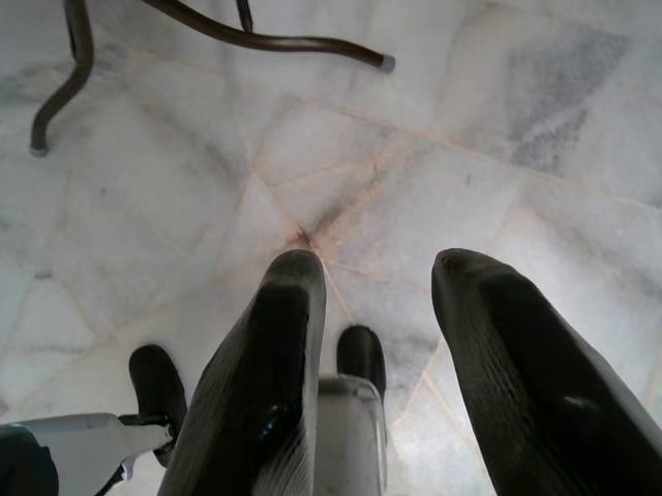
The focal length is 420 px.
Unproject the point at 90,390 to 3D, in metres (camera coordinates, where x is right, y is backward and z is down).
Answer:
(-0.409, -0.703, 0.243)

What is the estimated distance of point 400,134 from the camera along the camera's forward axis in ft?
2.237

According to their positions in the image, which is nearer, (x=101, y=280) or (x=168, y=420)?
(x=168, y=420)

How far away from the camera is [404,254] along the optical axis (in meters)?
0.661

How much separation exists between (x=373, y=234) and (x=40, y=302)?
59.3cm

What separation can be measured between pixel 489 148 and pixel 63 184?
744mm

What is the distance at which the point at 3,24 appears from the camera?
846mm

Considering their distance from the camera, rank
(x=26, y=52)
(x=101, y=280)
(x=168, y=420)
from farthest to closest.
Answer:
1. (x=26, y=52)
2. (x=101, y=280)
3. (x=168, y=420)

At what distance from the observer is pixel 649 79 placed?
64.8 cm

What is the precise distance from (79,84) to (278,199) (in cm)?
34.7

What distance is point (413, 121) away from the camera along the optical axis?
0.682 m

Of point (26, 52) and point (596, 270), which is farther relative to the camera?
point (26, 52)

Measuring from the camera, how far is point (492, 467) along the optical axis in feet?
0.263

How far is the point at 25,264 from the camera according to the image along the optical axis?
740 millimetres

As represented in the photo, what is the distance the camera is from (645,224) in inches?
24.72

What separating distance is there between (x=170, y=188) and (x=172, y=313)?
0.215 metres

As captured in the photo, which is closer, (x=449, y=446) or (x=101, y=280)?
(x=449, y=446)

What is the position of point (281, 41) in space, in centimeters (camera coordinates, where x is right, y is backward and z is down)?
(-7.1, -58.6, -28.9)

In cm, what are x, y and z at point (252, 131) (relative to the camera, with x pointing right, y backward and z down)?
(-13.5, -71.4, -19.7)

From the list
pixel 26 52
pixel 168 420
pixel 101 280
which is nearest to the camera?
pixel 168 420

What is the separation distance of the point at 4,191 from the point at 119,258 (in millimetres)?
269

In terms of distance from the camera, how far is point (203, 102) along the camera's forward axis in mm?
734

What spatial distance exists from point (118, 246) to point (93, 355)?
191 millimetres
